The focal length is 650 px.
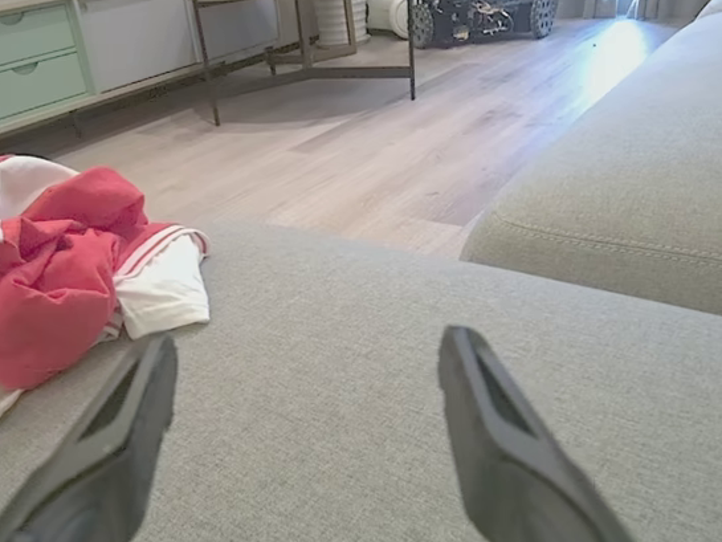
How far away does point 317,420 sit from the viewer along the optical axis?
1.030 ft

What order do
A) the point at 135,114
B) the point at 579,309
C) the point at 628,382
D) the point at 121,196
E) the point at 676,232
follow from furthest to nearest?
1. the point at 135,114
2. the point at 676,232
3. the point at 121,196
4. the point at 579,309
5. the point at 628,382

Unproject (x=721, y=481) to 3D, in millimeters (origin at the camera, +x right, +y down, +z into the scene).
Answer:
(140, 83, 263)

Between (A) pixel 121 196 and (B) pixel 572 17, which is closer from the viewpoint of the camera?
(A) pixel 121 196

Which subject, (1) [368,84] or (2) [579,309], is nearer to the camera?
(2) [579,309]

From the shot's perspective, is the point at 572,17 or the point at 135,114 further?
the point at 572,17

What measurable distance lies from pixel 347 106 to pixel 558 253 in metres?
1.914

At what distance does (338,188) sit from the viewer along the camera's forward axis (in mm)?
1671

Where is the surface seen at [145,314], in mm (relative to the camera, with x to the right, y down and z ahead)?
(-135, 27, 394)

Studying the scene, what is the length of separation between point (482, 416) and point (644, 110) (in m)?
0.791

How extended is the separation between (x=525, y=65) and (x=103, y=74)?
64.44 inches

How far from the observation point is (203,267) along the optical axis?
0.499 metres

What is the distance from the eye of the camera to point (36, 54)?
2.032m

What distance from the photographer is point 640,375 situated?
33.3 centimetres

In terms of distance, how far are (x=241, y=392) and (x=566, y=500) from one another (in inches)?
11.05

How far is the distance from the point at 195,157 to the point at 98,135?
574 mm

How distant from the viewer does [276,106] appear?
2.499 m

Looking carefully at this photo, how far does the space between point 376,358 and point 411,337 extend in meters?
0.030

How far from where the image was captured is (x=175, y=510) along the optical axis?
0.270 m

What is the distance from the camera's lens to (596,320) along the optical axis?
38.9 cm

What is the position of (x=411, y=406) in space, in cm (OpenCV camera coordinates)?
(2.4, 6.6, 31.8)

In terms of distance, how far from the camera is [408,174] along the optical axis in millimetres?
1716

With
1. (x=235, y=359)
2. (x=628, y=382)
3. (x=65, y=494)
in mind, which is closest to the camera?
(x=65, y=494)
